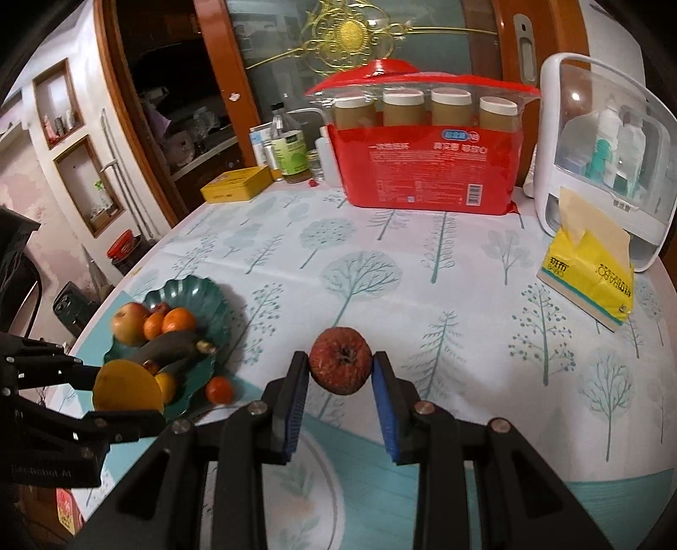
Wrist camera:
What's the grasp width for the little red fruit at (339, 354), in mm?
My estimate is 28 millimeters.

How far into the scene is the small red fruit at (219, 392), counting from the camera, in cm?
Its depth is about 21.5 centimeters.

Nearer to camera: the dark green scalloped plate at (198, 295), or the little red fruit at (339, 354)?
The little red fruit is closer.

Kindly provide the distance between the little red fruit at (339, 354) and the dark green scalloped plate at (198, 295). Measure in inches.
It's about 11.6 inches.

